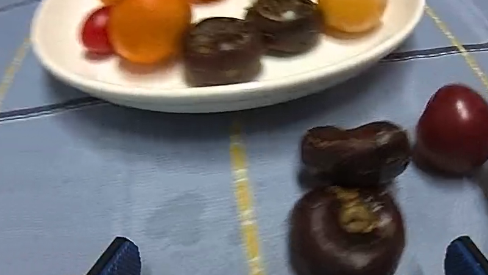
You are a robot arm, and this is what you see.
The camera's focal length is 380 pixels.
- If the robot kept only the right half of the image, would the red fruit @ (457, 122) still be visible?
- Yes
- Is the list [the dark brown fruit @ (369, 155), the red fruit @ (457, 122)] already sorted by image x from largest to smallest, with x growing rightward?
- No
